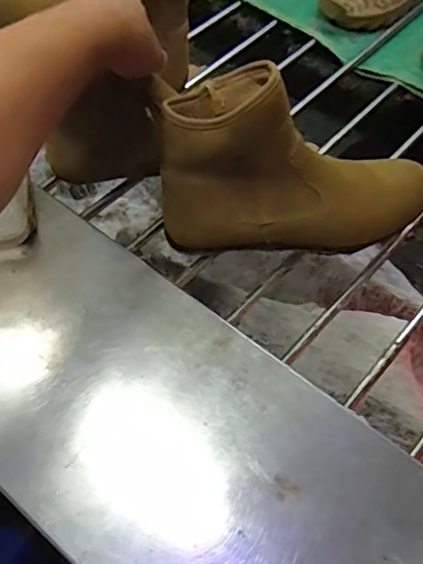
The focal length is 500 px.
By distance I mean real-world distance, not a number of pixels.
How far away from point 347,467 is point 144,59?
383 millimetres

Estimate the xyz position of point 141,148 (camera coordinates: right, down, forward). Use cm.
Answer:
(-8.2, -14.8, 60.6)

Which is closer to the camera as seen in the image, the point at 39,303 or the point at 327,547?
the point at 327,547

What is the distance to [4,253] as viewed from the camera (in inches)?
19.73

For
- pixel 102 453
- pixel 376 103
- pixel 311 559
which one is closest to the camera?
pixel 311 559

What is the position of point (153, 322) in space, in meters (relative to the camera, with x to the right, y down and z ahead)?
(-0.054, 0.039, 0.469)

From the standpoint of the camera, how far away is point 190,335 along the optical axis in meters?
0.46

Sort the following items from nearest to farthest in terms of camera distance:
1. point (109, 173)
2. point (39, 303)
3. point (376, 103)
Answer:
point (39, 303), point (109, 173), point (376, 103)

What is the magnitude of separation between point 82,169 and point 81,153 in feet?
0.07

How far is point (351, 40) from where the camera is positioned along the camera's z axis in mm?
812

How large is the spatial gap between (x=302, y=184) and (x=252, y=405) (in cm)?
22.0

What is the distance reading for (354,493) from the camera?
1.261ft

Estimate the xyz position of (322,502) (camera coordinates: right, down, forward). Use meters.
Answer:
(0.087, 0.172, 0.378)

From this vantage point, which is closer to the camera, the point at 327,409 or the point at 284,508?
the point at 284,508

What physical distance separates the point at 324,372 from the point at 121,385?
27.4 cm

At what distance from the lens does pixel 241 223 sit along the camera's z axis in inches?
20.52

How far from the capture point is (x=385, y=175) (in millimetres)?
535

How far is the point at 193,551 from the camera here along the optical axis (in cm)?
34.9

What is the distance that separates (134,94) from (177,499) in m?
0.41

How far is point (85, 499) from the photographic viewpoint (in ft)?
1.20

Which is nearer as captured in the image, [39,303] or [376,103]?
[39,303]

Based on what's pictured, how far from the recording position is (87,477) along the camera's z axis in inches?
14.86

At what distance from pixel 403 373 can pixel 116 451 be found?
344 millimetres
